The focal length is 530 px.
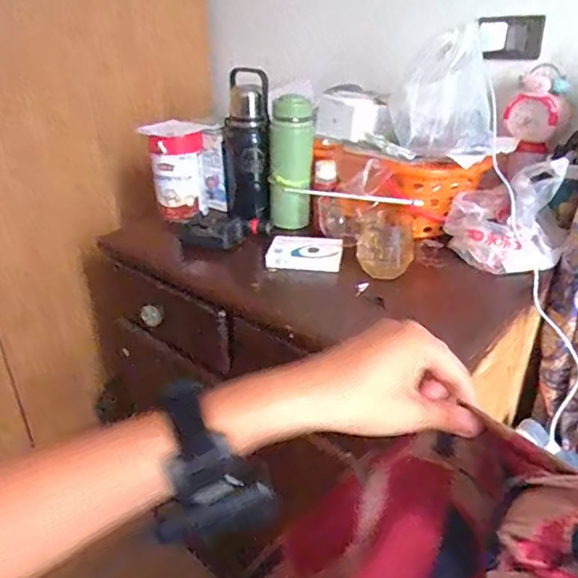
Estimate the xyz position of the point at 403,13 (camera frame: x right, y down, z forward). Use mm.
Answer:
(284, -685, 1308)

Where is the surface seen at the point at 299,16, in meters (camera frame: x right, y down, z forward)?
(0.026, -0.644, 1.243)

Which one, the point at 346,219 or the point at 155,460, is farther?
the point at 346,219

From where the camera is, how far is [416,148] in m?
0.897

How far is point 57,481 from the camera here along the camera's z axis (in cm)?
26.9

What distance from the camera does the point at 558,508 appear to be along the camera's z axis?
0.249 meters

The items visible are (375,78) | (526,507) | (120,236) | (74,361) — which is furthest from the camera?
(74,361)

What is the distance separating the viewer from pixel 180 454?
269 mm

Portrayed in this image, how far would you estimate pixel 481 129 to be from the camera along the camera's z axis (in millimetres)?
860

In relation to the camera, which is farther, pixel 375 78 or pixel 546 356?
pixel 375 78

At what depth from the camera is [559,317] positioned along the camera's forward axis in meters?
0.845

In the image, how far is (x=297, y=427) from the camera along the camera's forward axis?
28.9 centimetres

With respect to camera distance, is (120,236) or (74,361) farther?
(74,361)

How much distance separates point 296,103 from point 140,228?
39.1cm

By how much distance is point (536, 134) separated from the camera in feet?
3.066

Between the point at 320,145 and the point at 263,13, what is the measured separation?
452 mm

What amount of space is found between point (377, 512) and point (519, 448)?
0.101 m

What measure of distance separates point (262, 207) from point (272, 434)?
780mm

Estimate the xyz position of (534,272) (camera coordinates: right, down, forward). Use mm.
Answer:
(378, -25, 810)

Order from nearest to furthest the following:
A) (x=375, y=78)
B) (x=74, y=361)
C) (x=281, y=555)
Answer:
(x=281, y=555) < (x=375, y=78) < (x=74, y=361)

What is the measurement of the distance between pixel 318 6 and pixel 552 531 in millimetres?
1261

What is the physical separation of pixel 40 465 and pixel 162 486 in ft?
0.206

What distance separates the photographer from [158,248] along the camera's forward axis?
1068 millimetres
